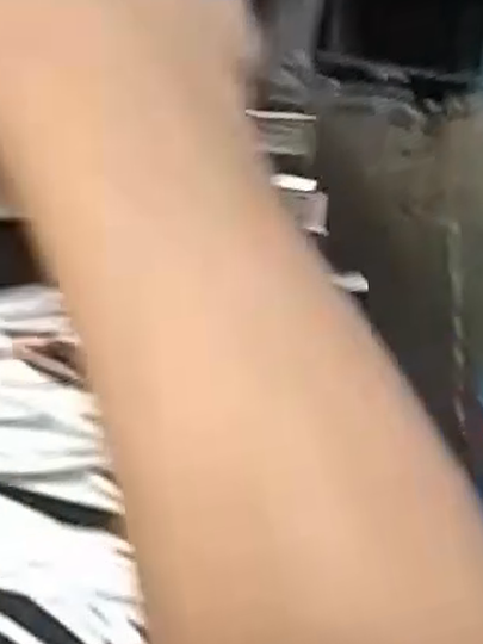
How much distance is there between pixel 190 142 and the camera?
0.615 ft

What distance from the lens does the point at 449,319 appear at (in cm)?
32.3

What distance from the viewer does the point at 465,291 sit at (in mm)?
333

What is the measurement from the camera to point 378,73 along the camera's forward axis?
41.3 centimetres

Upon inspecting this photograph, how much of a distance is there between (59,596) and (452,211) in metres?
0.208

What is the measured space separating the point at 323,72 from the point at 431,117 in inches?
2.14

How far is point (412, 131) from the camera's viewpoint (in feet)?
1.289

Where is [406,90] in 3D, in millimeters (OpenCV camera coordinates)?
(73, -101, 409)

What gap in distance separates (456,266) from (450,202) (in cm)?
3.1

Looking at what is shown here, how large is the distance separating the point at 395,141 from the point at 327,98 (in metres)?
0.039

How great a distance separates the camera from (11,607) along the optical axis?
0.251 meters

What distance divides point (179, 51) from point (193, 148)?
0.74 inches

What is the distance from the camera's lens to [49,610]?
0.815ft

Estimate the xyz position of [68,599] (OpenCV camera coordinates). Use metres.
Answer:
(-0.047, 0.076, 0.248)

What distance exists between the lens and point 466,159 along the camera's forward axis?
1.220 feet

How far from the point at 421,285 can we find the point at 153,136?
0.178m

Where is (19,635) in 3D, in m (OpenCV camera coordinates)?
(-0.060, 0.085, 0.248)

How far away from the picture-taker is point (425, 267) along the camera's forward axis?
34.7cm
